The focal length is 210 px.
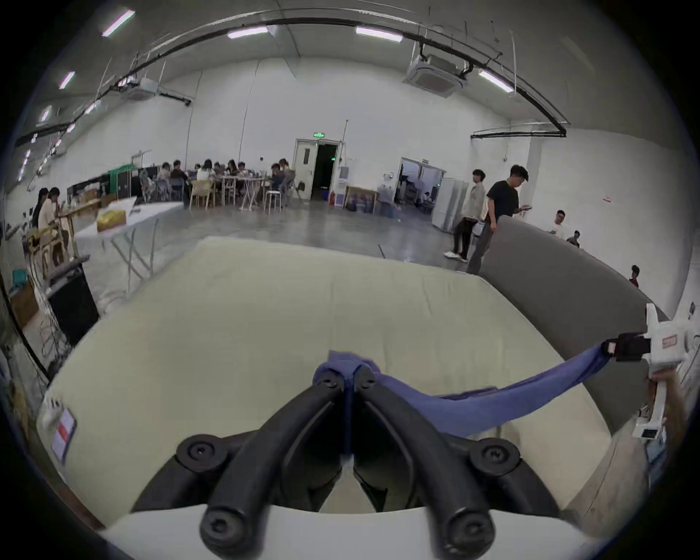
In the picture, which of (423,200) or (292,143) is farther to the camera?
(423,200)

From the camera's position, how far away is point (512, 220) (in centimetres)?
107.3

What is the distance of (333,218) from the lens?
4917 mm

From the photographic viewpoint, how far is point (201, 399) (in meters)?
0.33

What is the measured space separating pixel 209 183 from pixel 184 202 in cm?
114.4

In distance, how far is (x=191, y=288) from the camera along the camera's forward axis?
0.66 m

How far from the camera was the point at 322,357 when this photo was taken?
0.53 metres

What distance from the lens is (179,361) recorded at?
391 millimetres

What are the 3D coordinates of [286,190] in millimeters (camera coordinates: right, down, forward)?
(-1646, -2345, 4854)

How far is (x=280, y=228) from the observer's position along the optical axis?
3.35m

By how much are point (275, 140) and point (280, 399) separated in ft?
24.91

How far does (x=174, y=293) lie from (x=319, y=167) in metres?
7.15

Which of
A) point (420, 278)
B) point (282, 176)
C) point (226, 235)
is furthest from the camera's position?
point (282, 176)

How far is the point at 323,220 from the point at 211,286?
4.01 meters

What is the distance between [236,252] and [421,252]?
3.28 m

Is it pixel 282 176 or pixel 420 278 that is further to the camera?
pixel 282 176

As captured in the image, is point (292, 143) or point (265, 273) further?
point (292, 143)

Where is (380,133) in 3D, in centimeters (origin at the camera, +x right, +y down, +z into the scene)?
(101.3, -495.3, 580.0)

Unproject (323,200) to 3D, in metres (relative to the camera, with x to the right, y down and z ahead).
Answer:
(-0.955, -2.927, 7.108)

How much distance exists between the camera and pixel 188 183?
3.86m

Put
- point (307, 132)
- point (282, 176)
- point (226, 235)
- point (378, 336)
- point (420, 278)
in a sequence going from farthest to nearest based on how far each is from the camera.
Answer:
point (307, 132), point (282, 176), point (226, 235), point (420, 278), point (378, 336)

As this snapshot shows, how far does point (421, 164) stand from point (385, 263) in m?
7.03

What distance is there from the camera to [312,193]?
6957mm
